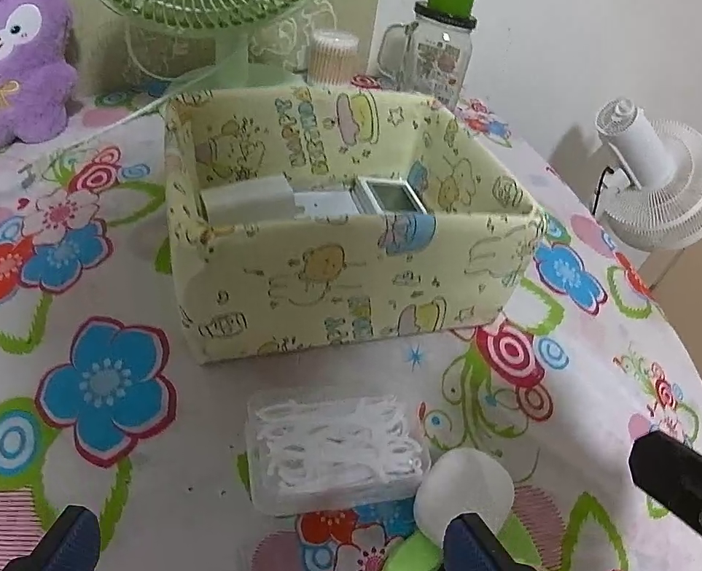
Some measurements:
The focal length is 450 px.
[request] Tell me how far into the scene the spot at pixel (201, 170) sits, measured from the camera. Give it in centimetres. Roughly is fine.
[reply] approx. 30 centimetres
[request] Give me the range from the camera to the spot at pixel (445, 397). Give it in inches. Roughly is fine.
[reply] approx. 10 inches
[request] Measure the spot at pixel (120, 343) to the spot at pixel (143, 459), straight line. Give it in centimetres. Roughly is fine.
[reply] approx. 8 centimetres
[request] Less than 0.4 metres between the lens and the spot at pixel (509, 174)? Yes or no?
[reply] yes
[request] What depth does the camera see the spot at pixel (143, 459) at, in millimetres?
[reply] approx. 198 millimetres
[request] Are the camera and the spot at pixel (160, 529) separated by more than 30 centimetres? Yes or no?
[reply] no
